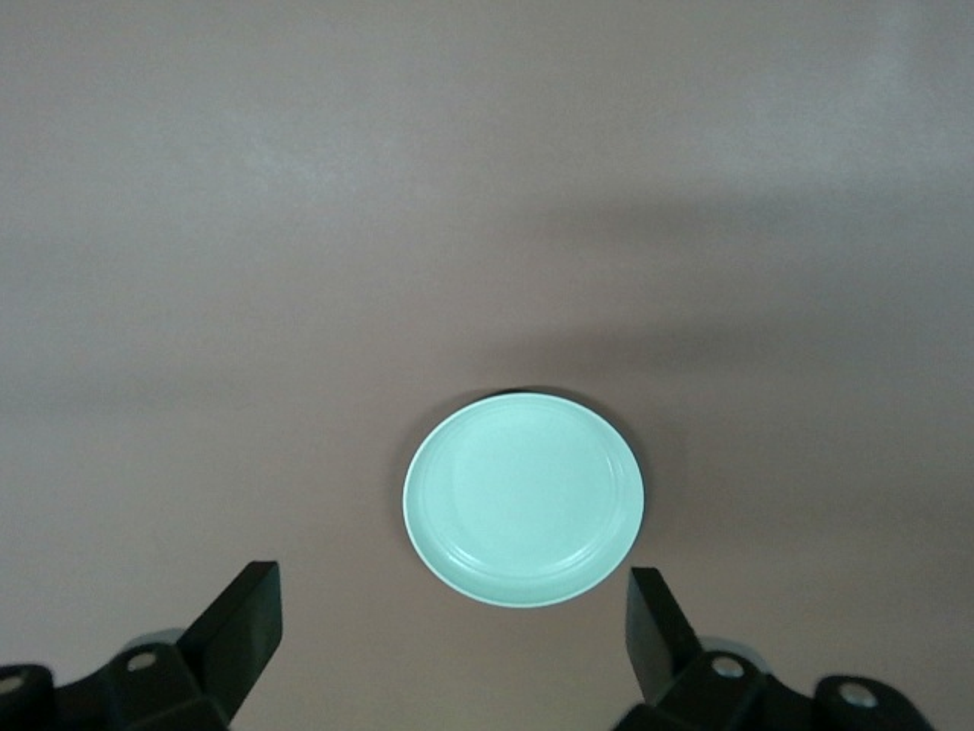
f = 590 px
distance from fingertips to the mint-green plate at (522, 498) (centimetres): 35.8
